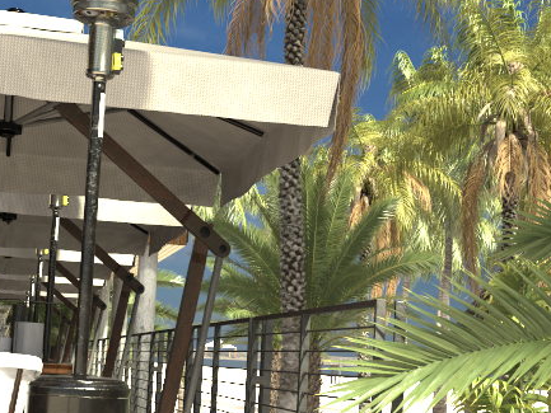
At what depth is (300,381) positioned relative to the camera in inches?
157

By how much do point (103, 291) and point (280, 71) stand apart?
28.6 meters

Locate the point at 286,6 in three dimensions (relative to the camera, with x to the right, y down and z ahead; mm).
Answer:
(181, -3166, 18020)

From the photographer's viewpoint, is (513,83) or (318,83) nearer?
(318,83)

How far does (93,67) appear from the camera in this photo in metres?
3.47

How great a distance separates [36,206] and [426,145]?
1572 cm

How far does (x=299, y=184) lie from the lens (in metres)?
18.8

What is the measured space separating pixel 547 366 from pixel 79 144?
365cm

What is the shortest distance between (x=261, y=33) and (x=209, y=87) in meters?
16.7

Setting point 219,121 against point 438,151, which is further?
point 438,151

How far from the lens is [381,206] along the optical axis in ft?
67.8

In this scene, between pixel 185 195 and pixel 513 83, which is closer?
pixel 185 195

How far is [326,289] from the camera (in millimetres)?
20081

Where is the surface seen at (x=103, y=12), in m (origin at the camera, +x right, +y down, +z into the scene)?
(-0.53, -0.60, 3.49)

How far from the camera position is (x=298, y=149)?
471 centimetres

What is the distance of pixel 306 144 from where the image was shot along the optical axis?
462 cm

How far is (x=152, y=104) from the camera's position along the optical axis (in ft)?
13.1

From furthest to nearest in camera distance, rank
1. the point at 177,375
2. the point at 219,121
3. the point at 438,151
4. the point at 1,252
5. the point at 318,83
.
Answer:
the point at 438,151 > the point at 1,252 > the point at 219,121 > the point at 177,375 > the point at 318,83

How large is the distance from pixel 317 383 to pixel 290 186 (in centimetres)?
378

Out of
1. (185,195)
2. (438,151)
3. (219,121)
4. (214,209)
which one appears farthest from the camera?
(214,209)

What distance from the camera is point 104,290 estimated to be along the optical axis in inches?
1267

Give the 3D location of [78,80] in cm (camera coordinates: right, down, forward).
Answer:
(-69, -44, 395)

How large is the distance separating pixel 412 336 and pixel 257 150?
247cm
